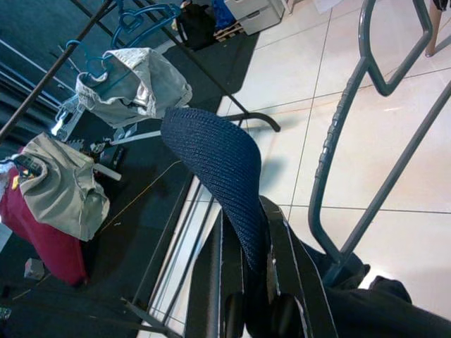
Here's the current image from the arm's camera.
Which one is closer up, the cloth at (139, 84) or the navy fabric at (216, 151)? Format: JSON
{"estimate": "navy fabric"}
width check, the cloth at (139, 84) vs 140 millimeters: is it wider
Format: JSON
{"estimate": true}
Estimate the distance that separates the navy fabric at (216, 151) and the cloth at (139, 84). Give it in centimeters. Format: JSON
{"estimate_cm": 90.1}
